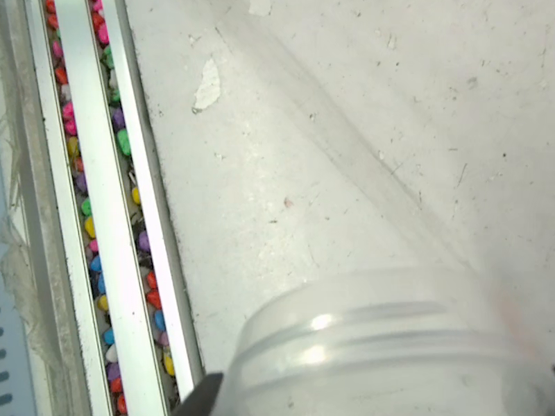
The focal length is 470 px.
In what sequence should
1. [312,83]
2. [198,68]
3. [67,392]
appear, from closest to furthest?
[312,83], [198,68], [67,392]

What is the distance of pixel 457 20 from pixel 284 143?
112mm

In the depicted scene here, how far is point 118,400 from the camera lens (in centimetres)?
29.2

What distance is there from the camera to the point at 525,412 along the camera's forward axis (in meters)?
0.082

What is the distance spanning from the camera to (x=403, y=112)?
0.233m

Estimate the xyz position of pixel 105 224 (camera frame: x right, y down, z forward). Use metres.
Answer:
(-0.091, 0.006, 0.295)

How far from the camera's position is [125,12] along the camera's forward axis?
299mm

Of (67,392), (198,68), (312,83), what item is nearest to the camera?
(312,83)

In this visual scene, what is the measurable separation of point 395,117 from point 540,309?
11.3 cm

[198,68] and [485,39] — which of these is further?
[198,68]

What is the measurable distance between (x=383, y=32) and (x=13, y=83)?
0.226m

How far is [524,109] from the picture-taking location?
0.211m

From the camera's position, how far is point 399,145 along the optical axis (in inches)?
9.22

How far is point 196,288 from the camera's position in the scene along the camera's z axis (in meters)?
0.272

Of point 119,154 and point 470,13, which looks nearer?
point 470,13

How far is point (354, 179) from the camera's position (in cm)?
24.3

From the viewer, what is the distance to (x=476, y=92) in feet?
0.721

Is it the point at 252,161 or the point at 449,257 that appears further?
the point at 252,161

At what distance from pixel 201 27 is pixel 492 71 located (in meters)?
0.166

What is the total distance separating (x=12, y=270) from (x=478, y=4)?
29.1 cm

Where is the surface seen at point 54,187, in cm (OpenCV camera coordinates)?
(-12.3, -1.4, 30.7)

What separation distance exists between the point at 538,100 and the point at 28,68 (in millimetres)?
298

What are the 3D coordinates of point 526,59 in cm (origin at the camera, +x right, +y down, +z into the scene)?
(12.6, -7.0, 21.1)
